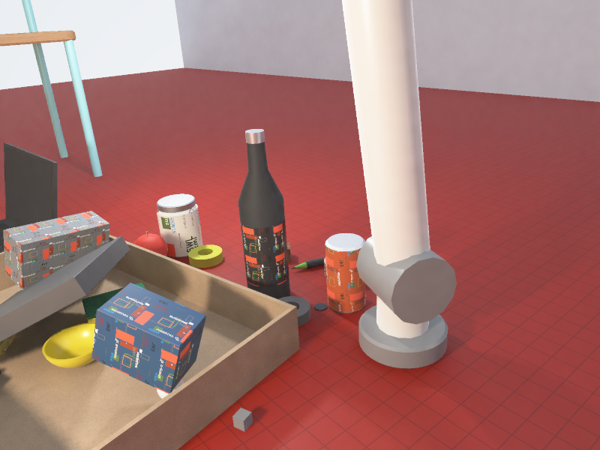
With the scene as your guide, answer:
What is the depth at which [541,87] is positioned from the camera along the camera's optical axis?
258.2 cm

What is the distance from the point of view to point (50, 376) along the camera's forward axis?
72.2 centimetres

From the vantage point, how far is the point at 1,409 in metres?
0.67

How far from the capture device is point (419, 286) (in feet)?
2.15

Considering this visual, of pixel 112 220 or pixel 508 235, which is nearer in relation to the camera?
pixel 508 235

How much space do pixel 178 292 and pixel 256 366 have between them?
29.1 centimetres

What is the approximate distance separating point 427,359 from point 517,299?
0.25 metres

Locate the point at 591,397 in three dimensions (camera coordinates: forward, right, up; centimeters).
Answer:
(63.0, 36.9, -21.9)

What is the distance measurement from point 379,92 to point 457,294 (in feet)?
1.48

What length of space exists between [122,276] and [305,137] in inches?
47.38

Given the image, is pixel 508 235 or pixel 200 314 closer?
pixel 200 314

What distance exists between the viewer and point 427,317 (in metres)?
0.68

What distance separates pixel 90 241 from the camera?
94.7 cm

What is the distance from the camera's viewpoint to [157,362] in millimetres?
612

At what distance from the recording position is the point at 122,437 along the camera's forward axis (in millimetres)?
521

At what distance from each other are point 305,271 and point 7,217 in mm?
851

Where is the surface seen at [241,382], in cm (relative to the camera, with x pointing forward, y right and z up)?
(66.0, -7.8, -20.9)

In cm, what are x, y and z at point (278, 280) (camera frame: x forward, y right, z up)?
(85.6, -3.7, -9.5)

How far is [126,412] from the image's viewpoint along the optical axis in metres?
0.65

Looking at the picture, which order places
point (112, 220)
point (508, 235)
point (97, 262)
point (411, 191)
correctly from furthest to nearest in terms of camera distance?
1. point (112, 220)
2. point (508, 235)
3. point (97, 262)
4. point (411, 191)

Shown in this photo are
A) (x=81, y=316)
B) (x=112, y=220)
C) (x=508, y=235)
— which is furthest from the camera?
(x=112, y=220)

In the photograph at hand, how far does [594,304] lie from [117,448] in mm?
746
